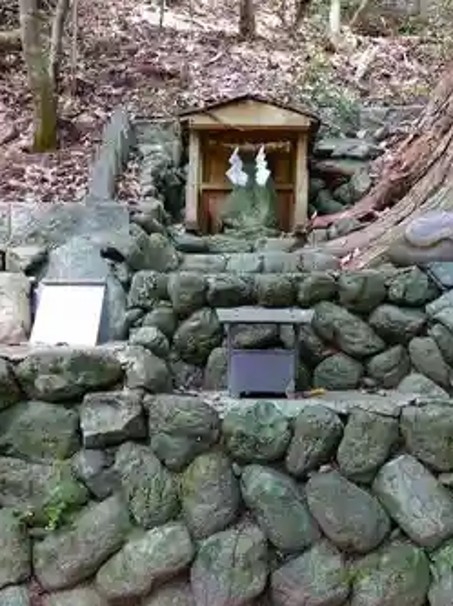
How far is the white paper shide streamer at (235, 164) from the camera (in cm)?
614.1
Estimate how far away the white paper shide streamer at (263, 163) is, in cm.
616.2
